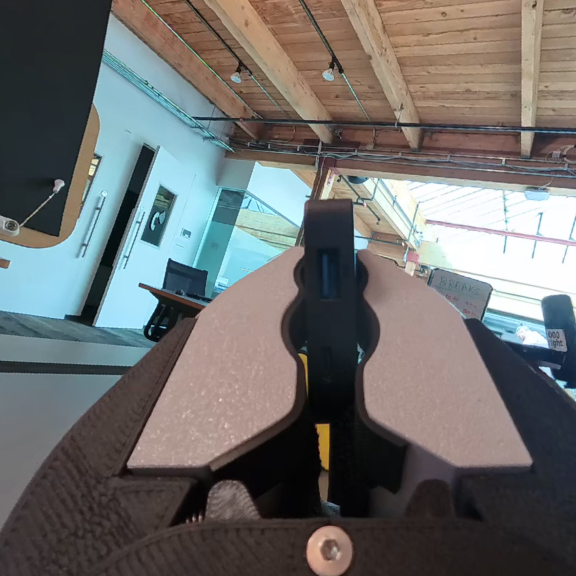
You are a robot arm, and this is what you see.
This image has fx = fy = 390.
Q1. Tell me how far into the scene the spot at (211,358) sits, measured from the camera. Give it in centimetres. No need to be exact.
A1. 9 centimetres.

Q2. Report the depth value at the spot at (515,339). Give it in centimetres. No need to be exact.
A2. 463 centimetres.

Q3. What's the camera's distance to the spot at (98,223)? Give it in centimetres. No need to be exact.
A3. 504 centimetres.

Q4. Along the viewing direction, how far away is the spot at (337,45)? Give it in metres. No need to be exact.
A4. 3.74 metres.

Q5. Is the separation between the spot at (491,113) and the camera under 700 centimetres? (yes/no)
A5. Yes.

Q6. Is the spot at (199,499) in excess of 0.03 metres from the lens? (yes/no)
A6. Yes.

